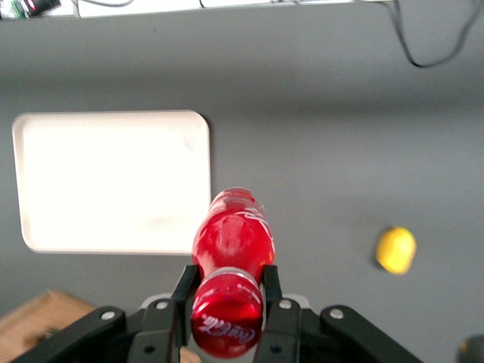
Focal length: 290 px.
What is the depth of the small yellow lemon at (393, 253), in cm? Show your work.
Real span ≈ 8.3 cm
Endpoints: (385, 270), (406, 228)
Apparent span = sqrt((406 - 385)^2 + (270 - 228)^2) = 47 px
Depth = focal length * real span / apparent span = 290 * 8.3 / 47 = 51.2 cm
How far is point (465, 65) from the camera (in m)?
0.51
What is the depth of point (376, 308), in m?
0.56
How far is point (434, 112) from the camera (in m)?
0.52
